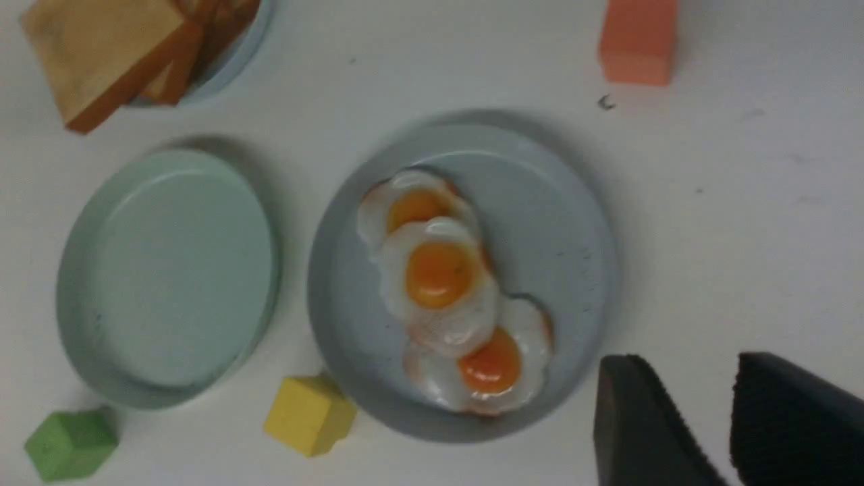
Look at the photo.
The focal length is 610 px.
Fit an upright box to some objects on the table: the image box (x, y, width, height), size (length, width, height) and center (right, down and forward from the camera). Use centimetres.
yellow block: [264, 375, 92, 82], [3.9, 3.8, 3.4], [-6.6, 9.9, 36.0] cm
light green plate: [57, 150, 222, 259], [17.3, 17.1, 1.8], [-18.9, 2.3, 43.8] cm

